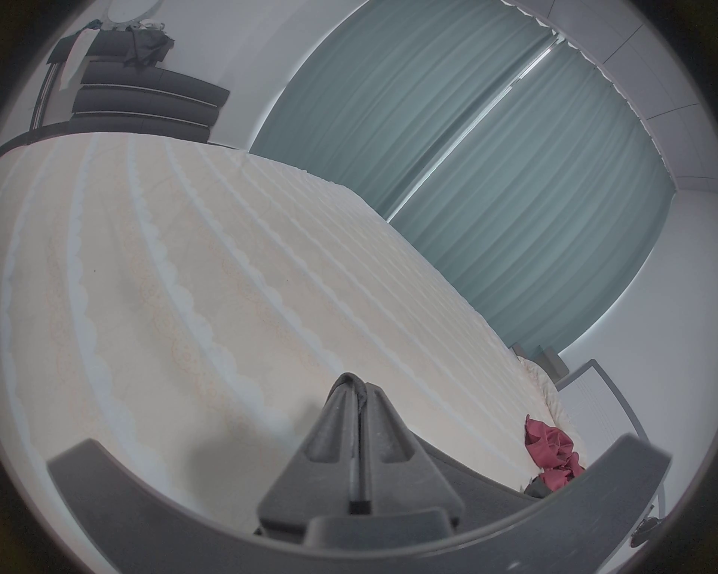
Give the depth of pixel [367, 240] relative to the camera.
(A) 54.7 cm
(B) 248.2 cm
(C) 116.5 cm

(A)

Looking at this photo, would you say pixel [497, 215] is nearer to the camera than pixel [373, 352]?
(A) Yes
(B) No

(B)

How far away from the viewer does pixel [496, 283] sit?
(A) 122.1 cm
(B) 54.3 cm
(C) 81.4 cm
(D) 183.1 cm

(A)

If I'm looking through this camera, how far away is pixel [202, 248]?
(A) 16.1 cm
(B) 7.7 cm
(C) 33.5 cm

(A)

